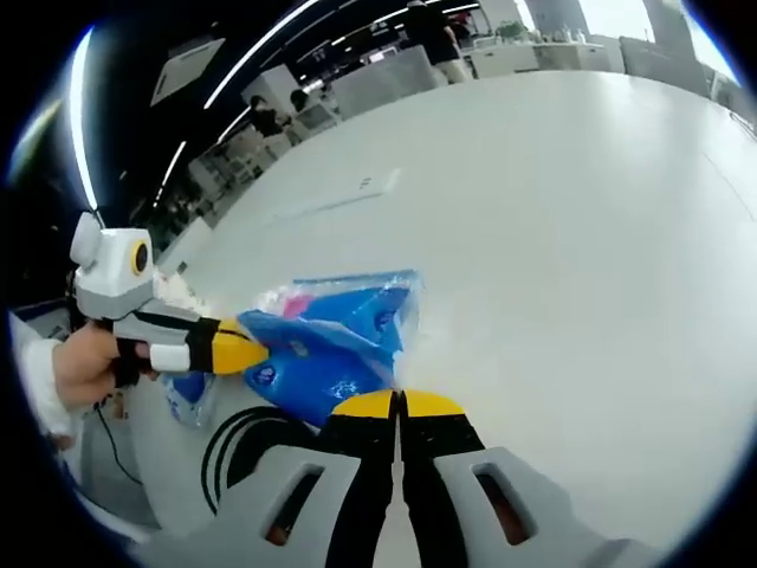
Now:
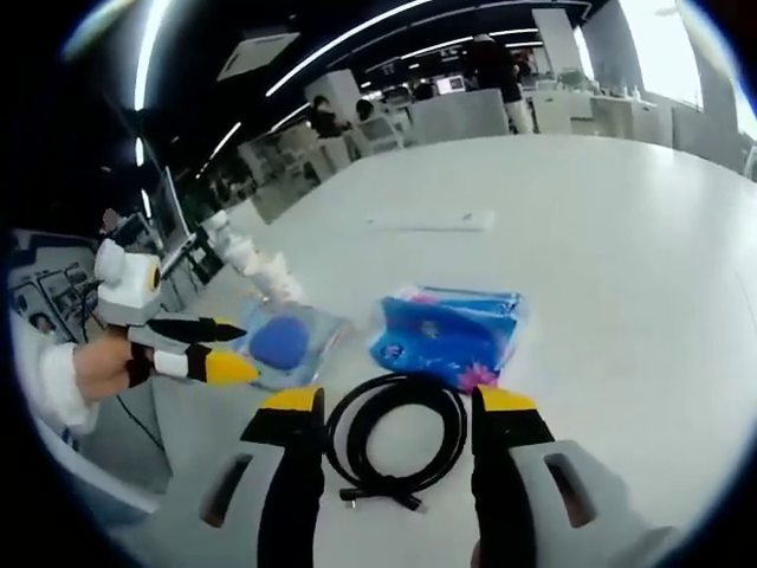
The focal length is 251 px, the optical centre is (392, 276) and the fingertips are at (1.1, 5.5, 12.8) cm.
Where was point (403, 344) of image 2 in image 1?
[276, 366]
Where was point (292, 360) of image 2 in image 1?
[196, 392]
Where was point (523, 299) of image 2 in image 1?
[413, 277]
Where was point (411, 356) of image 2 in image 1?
[284, 379]
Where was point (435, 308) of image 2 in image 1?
[292, 323]
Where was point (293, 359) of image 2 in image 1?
[196, 390]
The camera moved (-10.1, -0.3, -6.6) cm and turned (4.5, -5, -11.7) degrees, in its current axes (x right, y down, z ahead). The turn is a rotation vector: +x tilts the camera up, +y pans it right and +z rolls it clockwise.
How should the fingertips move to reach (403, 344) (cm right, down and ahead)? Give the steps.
In image 1: (276, 366)
Lens distortion: too large to triangulate
Depth ≈ 23.9 cm
Right of the camera ≈ 1.1 cm
Down from the camera ≈ 6.7 cm
From the fingertips = (right, down, depth) − fingertips = (1.1, 6.7, 23.9) − (1.1, 5.5, 12.8) = (0.0, 1.2, 11.1) cm
Is that point where the fingertips would close? no
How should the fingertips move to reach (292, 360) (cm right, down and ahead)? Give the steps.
In image 1: (196, 392)
Lens distortion: too large to triangulate
Depth ≈ 26.3 cm
Right of the camera ≈ -11.6 cm
Down from the camera ≈ 9.8 cm
From the fingertips = (right, down, depth) − fingertips = (-11.6, 9.8, 26.3) − (1.1, 5.5, 12.8) = (-12.7, 4.3, 13.5) cm
Is that point where the fingertips would close? no
